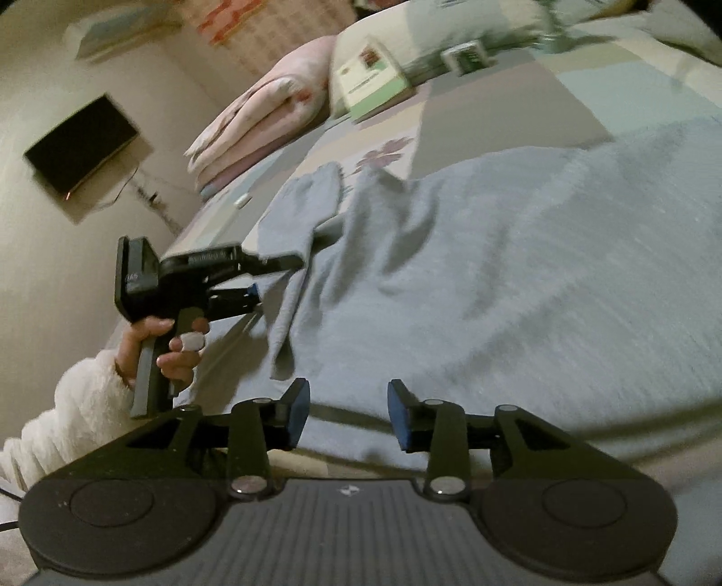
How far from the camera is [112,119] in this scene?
57.76 inches

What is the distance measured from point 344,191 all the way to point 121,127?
202.7 cm

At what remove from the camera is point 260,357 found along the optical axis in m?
0.333

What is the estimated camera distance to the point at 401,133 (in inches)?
20.75

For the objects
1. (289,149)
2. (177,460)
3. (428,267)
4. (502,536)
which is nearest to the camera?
(502,536)

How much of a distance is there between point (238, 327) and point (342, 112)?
76.1 centimetres

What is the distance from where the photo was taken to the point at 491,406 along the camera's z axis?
0.156 meters

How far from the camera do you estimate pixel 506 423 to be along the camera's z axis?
8.2 centimetres

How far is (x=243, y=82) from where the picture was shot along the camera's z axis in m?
2.310

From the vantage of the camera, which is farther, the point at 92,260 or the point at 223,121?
the point at 92,260

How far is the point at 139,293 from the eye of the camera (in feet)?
0.926

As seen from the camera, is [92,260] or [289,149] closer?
[289,149]

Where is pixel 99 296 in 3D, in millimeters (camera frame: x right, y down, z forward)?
(-1387, -80, 1484)

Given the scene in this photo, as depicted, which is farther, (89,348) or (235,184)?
(89,348)

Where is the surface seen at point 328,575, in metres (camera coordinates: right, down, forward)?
(-0.003, 0.037, 0.036)

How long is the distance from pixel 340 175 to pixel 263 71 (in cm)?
251.2

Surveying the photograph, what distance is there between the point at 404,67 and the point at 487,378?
2.671 ft

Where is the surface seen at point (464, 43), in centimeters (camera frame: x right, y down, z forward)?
(26.1, -61.7, 56.0)

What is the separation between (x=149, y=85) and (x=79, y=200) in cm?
112.3

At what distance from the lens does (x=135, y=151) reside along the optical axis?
1.703m

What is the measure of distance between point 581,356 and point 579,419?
0.035 metres

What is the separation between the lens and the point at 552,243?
0.654 feet

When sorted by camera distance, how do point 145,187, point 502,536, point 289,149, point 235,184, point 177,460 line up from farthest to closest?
point 145,187 → point 235,184 → point 289,149 → point 177,460 → point 502,536
